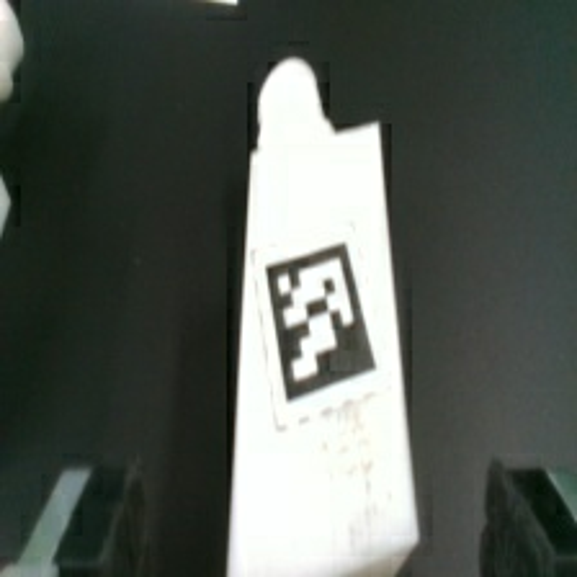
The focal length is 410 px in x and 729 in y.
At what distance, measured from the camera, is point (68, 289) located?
129mm

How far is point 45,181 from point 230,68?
7.3cm

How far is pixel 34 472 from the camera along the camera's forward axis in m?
0.11

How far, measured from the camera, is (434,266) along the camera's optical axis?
0.468 feet

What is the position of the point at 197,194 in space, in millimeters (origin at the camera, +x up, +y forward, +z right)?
(18, 146, -34)

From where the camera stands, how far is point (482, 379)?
129 mm

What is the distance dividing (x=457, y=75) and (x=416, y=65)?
0.060ft

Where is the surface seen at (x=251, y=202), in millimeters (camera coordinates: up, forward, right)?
(11, 101, -10)

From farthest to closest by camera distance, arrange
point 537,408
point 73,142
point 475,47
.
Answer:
point 475,47, point 73,142, point 537,408

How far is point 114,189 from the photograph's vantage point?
0.474ft

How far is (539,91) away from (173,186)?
15.7 cm

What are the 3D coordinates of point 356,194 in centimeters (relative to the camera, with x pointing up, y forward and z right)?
(1.3, 10.3, 1.6)

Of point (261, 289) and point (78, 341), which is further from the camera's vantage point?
point (78, 341)

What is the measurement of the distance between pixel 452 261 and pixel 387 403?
2.85 inches

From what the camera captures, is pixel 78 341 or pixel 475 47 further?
pixel 475 47

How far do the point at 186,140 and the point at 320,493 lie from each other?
10.4cm

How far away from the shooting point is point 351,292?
0.09 m

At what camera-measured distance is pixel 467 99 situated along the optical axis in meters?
0.17

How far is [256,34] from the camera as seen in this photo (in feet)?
0.58

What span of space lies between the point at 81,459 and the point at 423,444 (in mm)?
97

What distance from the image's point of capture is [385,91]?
0.564 feet

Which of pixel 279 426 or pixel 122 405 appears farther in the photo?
pixel 122 405

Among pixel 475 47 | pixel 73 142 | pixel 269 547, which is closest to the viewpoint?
pixel 269 547
